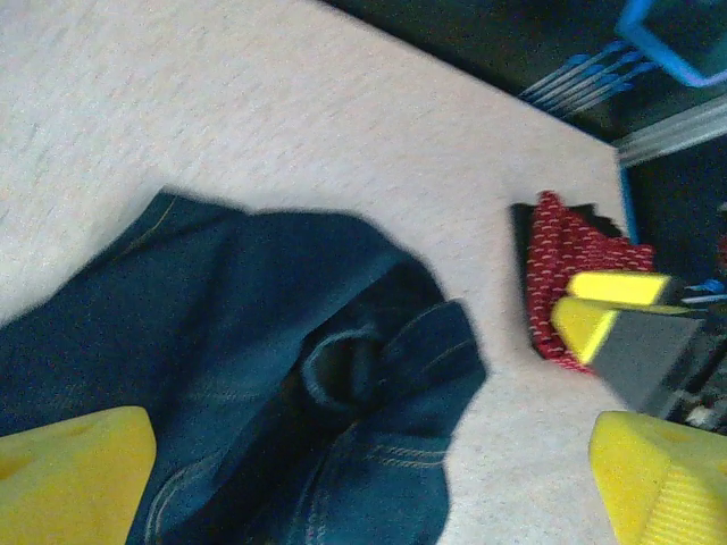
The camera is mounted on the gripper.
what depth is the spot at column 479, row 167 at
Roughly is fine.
Approx. 54 centimeters.
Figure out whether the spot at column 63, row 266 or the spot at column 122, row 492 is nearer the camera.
The spot at column 122, row 492.
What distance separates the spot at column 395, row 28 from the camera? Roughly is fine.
Approx. 49 centimeters.
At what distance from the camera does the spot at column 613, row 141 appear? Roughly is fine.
Approx. 76 centimeters.
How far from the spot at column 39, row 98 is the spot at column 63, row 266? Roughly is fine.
Approx. 12 centimeters.
